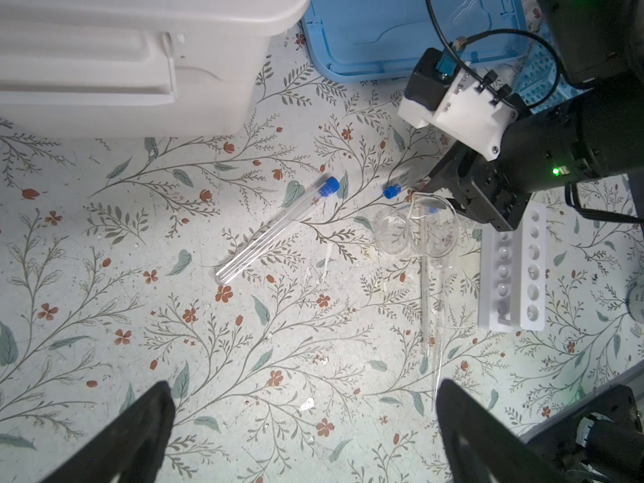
> How far away does the point at <0, 362> sit from the point where this was shot (centimeters)? No need to be exact.
20
> What's the 3D distance the point at <151, 97> to the point at <0, 362> (centimeters)? No need to be exact.
25
> The point at <397, 124> vs the point at <151, 97>: how much deeper into the scene is the first (centimeters)? No need to be exact.
23
> Depth to the point at <217, 92>, please. Answer in centimeters. No need to be exact.
19
> closer one? the point at <109, 427> / the point at <57, 307>
point at <109, 427>
> how far away is the point at <57, 307> from the point at <74, 187>
Answer in centimeters. No need to be exact.
10
> Looking at this photo, what's the depth of the point at <74, 187> (centimeters)? No need to be exact.
23
